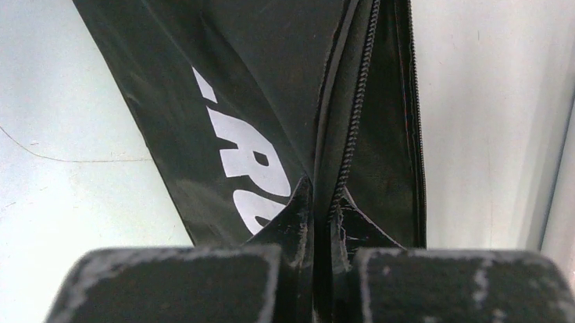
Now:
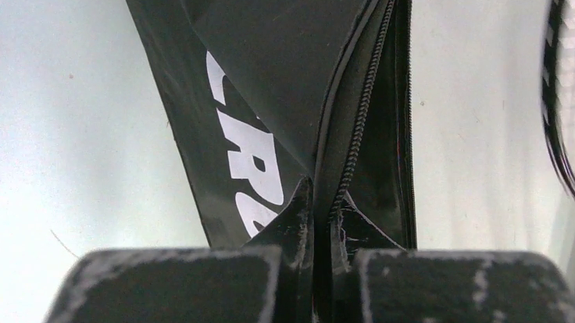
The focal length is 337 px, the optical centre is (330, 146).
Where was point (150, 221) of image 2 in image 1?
[107, 114]
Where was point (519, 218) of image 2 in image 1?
[493, 149]
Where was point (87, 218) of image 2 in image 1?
[30, 102]
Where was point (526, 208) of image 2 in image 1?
[499, 140]
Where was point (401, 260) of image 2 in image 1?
on the gripper
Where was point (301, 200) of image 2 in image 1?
on the gripper
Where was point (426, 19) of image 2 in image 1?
out of view
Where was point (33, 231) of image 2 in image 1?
out of view
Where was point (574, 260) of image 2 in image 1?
[543, 195]
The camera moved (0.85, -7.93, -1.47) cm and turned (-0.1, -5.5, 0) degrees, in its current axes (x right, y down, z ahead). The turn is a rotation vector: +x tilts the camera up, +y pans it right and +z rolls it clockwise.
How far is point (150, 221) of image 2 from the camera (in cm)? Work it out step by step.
Match in image 1: (107, 114)
Lens distortion: small
With the camera's turn undone = (107, 114) rotated by (0.1, 5.5, 0) degrees = (151, 115)
Disparity in y = 115 − 221 = -106 px
Pixels from centre = 115 − 146 = -31 px
Depth = (focal length × move down − pixels from centre × move ahead) ÷ disparity = (337 × (-7.93) − (-31) × (-1.47)) ÷ (-106) = (-2672.41 − 45.57) ÷ (-106) = -2717.98 ÷ (-106) = 25.6 cm
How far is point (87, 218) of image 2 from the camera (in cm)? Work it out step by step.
Match in image 1: (30, 102)
Lens distortion: small
With the camera's turn undone = (30, 102) rotated by (0.1, 5.5, 0) degrees = (84, 105)
Disparity in y = 105 − 218 = -113 px
Pixels from centre = 105 − 146 = -41 px
Depth = (focal length × move down − pixels from centre × move ahead) ÷ disparity = (337 × (-7.93) − (-41) × (-1.47)) ÷ (-113) = (-2672.41 − 60.27) ÷ (-113) = -2732.68 ÷ (-113) = 24.2 cm
